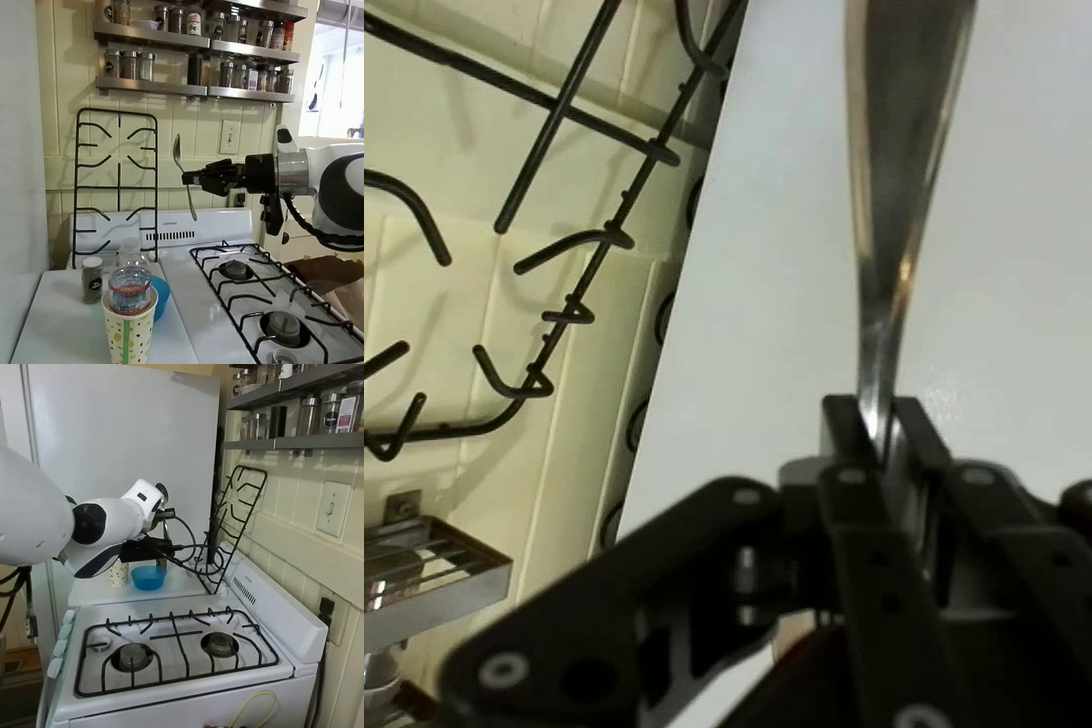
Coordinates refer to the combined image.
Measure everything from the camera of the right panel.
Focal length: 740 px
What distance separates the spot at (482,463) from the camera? The camera is 52.6 centimeters from the spot at (482,463).
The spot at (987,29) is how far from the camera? Roughly 44.1 centimeters.
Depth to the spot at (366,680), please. 44.2 centimeters, roughly.
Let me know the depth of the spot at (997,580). Looks like 10.1 centimeters.
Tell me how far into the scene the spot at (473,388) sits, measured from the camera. Around 49.5 centimeters.
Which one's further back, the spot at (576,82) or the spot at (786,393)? The spot at (786,393).
